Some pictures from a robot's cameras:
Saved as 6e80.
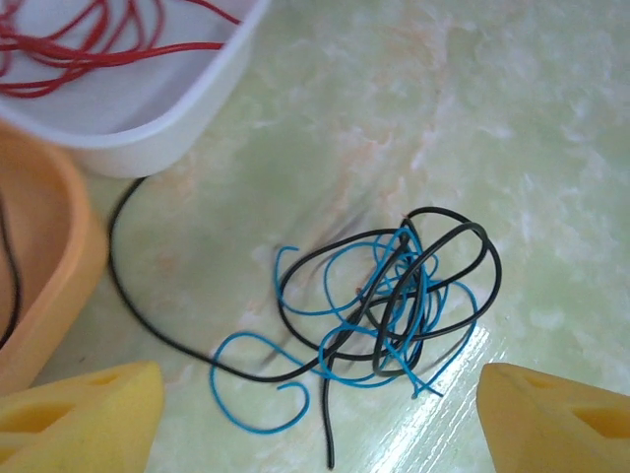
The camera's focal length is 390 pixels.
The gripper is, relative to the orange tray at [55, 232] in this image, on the right.
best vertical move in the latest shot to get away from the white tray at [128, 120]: down
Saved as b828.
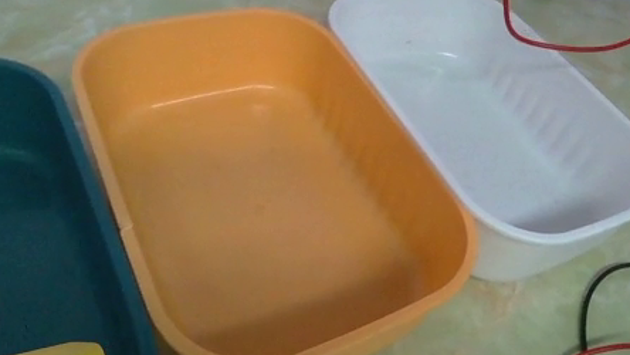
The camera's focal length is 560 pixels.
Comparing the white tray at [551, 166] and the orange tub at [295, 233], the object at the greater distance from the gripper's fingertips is the white tray.
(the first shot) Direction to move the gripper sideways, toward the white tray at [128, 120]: left.
